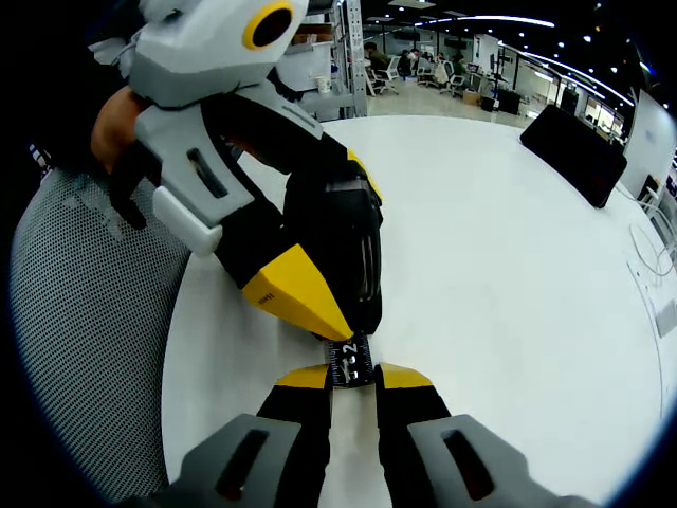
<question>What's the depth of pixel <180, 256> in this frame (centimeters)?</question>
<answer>Somewhere near 20.3 cm.</answer>
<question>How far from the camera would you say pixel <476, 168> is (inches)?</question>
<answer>About 9.7 in.</answer>
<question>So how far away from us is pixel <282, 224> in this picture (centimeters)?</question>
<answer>About 9.2 cm from the camera.</answer>
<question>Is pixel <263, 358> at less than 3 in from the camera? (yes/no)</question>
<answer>No.</answer>
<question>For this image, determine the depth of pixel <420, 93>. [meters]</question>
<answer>3.299 m or so.</answer>
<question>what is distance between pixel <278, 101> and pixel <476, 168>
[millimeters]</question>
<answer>Roughly 256 mm in a straight line.</answer>
